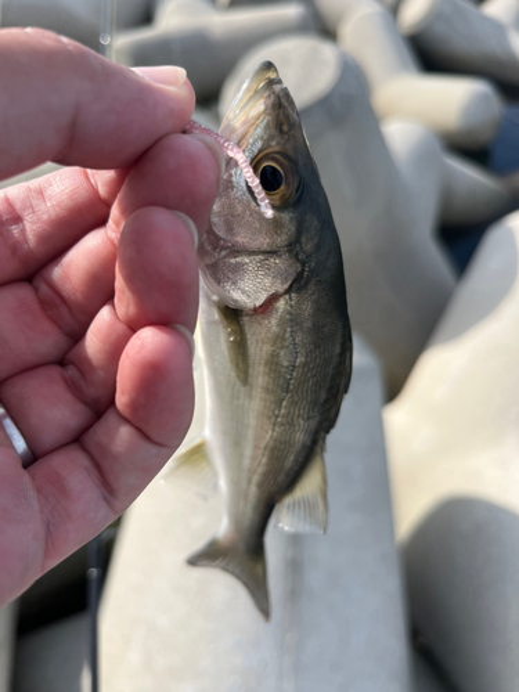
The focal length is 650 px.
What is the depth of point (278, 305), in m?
0.895
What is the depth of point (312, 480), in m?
1.009
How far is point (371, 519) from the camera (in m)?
1.319
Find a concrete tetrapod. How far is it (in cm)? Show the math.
Position in the image: (367, 199)
Endpoints: (301, 36), (422, 346)
Span in the image = sqrt((422 - 301)^2 + (346 - 36)^2) = 333 px
True span ≈ 90.0 cm
Depth = focal length * true span / span in the image = 650 * 90.0 / 333 = 175.7 cm
